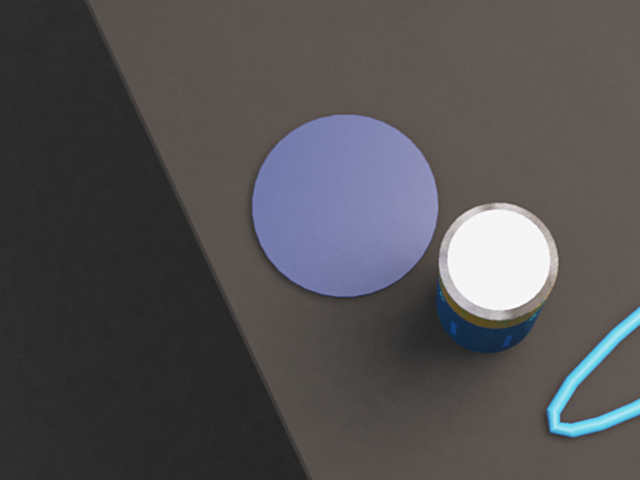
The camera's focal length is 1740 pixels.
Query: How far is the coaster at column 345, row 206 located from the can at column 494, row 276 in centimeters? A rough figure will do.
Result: 16 cm.
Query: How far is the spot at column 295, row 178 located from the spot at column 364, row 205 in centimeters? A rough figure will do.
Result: 4 cm.
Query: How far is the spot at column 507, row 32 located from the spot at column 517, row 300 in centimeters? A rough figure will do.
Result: 21 cm.
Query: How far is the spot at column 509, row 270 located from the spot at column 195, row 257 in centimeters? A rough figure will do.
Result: 82 cm.
